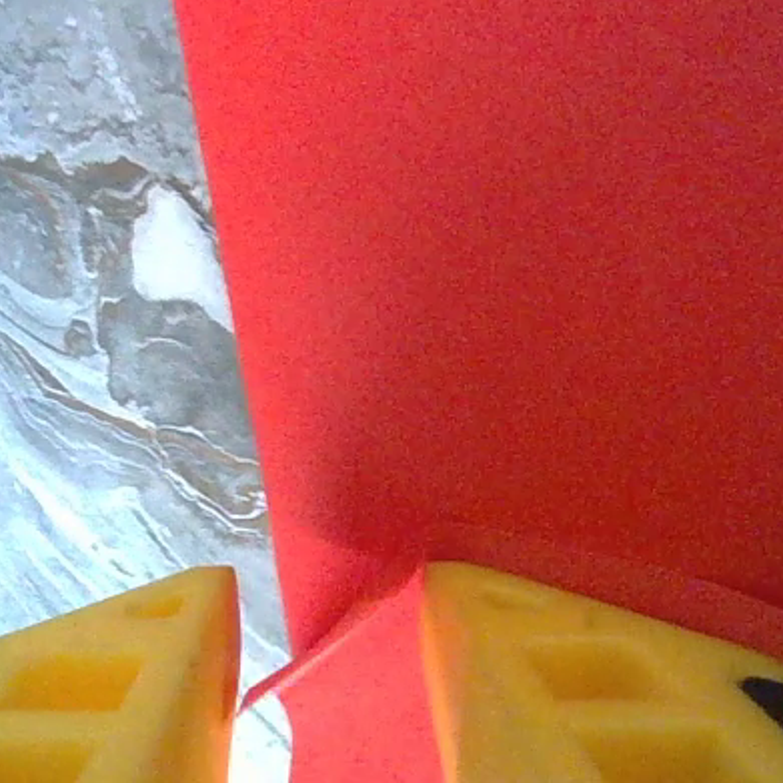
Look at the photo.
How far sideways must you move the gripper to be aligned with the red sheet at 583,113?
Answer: right: 19 millimeters
